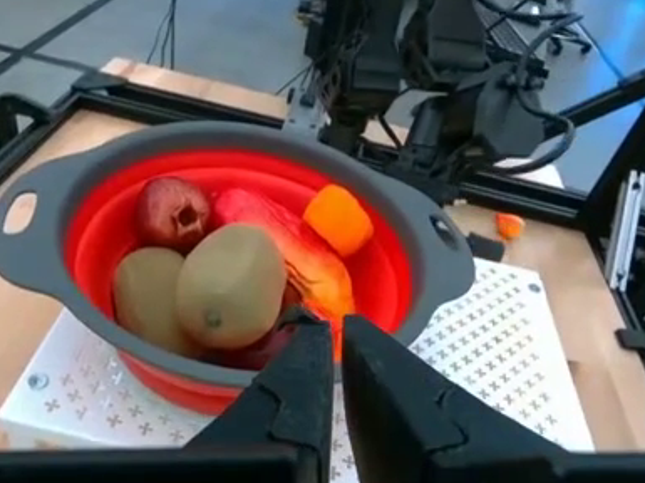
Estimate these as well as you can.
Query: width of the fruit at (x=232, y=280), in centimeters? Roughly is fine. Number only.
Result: 5
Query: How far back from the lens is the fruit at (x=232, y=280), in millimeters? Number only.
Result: 234
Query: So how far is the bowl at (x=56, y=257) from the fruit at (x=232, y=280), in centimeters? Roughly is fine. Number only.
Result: 8
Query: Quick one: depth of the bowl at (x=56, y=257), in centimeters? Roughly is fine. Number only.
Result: 23
